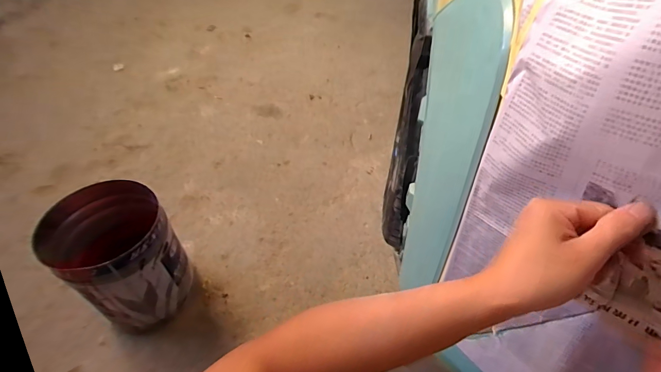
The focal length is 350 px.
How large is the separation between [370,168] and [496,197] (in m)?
1.09

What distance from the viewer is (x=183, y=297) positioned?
1.01m

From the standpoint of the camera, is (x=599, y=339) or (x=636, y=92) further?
(x=599, y=339)

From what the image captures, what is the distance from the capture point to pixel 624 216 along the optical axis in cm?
25.4

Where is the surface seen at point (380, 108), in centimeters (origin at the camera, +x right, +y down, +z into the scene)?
(25.5, -39.1, 177.0)

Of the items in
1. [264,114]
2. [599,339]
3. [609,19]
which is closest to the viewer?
[609,19]

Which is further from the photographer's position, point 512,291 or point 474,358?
point 474,358

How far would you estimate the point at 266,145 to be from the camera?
1.60 metres

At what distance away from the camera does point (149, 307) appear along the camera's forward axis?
0.90 m

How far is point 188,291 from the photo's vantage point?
3.356 ft

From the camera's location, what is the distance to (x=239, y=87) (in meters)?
1.85

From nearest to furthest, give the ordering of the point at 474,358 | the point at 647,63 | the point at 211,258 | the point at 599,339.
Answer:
the point at 647,63 → the point at 599,339 → the point at 474,358 → the point at 211,258

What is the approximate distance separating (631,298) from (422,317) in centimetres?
19.2

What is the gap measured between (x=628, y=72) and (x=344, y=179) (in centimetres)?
120.5

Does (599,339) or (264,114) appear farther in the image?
(264,114)

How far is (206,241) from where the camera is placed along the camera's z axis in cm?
118.0

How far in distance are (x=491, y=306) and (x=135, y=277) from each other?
794 mm

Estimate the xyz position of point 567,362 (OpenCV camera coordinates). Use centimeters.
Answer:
(26.6, 19.9, 39.3)

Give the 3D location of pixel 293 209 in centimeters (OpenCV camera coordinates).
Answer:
(-13.7, 8.7, 129.8)

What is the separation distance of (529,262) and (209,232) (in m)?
1.10

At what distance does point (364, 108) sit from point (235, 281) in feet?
3.60

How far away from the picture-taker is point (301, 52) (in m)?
2.17

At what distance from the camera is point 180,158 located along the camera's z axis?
1.53 metres
